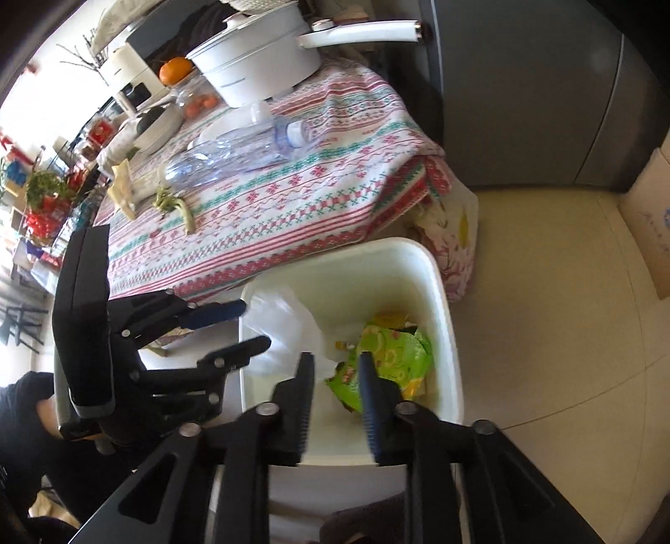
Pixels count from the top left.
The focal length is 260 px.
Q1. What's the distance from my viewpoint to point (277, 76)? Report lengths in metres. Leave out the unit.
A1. 0.319

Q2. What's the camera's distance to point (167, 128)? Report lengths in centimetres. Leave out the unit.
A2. 44.8

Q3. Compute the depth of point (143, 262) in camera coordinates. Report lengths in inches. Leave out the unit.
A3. 12.4

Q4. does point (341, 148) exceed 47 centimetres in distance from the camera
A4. nope

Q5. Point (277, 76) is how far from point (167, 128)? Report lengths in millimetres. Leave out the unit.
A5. 357

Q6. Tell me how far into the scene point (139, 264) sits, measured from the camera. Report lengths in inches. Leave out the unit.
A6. 12.5

